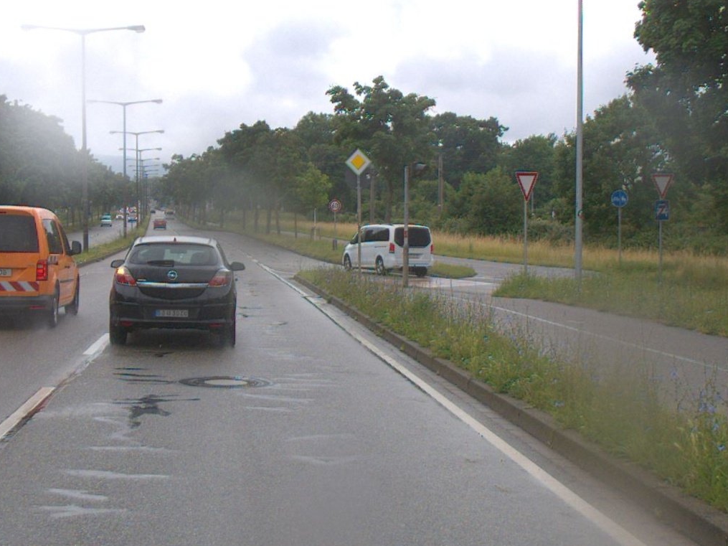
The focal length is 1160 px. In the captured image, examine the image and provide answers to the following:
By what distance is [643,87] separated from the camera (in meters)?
36.5

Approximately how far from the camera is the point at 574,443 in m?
8.44

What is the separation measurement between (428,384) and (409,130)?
4171cm

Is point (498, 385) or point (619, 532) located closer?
point (619, 532)

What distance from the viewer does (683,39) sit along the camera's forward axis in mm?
31346

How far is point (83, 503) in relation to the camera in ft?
21.2

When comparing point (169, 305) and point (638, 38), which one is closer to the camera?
point (169, 305)

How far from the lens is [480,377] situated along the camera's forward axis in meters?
11.8

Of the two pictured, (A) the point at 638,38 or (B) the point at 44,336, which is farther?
(A) the point at 638,38

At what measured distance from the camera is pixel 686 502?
653cm

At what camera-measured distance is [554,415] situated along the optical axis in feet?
30.5

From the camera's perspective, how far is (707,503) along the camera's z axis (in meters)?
6.43

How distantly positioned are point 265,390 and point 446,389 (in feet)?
6.20

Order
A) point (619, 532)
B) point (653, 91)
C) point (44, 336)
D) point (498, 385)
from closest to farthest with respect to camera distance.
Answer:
point (619, 532)
point (498, 385)
point (44, 336)
point (653, 91)

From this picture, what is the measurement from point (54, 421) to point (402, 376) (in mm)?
4766

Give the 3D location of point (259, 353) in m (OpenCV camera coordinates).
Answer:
(-1.31, 0.95, 14.44)

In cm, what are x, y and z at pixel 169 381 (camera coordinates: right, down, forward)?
(-200, 106, 1182)

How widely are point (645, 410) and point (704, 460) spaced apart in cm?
91

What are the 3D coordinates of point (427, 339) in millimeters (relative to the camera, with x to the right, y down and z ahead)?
(806, 808, 15048)

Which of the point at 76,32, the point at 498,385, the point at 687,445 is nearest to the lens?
the point at 687,445

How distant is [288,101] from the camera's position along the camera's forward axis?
83.0ft

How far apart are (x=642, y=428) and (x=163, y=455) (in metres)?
3.22

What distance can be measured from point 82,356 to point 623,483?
27.1ft
